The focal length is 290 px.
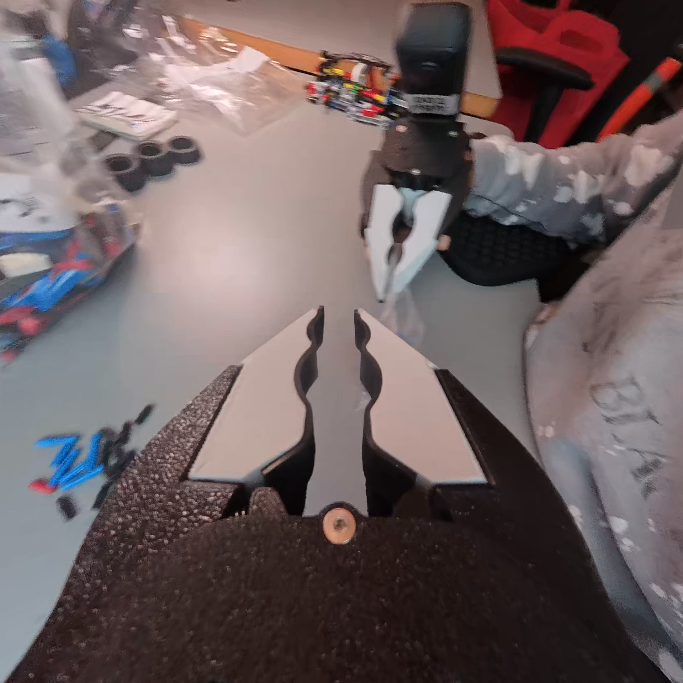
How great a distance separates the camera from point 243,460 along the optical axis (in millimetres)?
67

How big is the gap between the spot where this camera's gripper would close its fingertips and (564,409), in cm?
20.4

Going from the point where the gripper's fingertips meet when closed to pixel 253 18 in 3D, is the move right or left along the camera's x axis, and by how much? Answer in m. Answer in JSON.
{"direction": "left", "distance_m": 0.178}

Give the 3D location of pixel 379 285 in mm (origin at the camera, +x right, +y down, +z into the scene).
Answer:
(33, -49, 249)

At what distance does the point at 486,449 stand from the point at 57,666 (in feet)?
0.27

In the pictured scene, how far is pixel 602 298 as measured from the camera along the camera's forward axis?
260mm

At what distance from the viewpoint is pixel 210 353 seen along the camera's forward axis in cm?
25.7

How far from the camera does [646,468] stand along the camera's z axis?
0.19 m

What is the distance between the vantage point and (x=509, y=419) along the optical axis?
26.0 cm

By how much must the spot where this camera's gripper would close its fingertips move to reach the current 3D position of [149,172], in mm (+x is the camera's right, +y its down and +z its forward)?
(-240, -197, 206)

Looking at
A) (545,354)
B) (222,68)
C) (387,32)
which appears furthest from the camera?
(387,32)

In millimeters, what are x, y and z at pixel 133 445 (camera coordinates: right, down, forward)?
(-154, 77, 213)

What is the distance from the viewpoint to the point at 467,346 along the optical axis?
294 mm

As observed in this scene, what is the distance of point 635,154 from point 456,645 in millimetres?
460

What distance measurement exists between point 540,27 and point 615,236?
1039 mm

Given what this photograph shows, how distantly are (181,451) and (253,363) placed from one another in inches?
1.39

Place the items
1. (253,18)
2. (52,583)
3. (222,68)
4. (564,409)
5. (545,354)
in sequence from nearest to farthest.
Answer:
(52,583) < (564,409) < (545,354) < (222,68) < (253,18)

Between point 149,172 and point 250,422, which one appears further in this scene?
point 149,172

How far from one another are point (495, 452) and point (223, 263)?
1.023ft

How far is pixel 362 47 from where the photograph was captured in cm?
58.6

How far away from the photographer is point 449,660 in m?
0.04

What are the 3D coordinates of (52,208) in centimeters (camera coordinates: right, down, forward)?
(-18.5, -8.5, 18.3)

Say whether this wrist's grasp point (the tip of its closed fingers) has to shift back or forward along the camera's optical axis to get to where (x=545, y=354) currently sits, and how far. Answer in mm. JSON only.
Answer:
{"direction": "forward", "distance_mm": 121}

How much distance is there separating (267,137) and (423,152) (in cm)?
30.6

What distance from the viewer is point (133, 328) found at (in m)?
0.26

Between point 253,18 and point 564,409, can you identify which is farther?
point 253,18

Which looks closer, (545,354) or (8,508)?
(8,508)
